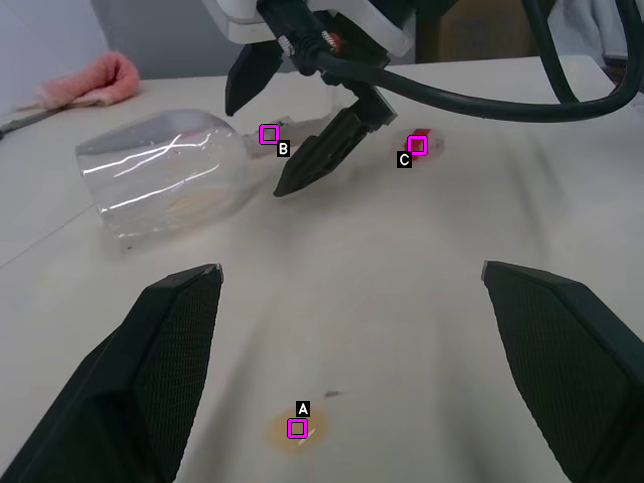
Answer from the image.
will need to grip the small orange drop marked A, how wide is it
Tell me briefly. Around 1.5 cm across.
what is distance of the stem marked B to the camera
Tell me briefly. Roughly 30.0 cm from the viewpoint.
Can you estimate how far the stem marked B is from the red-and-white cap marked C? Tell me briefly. Approximately 11.2 cm.
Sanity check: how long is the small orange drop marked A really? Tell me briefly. 2.1 cm end to end.
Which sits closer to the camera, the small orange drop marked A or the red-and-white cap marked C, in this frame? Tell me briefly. Closer: the small orange drop
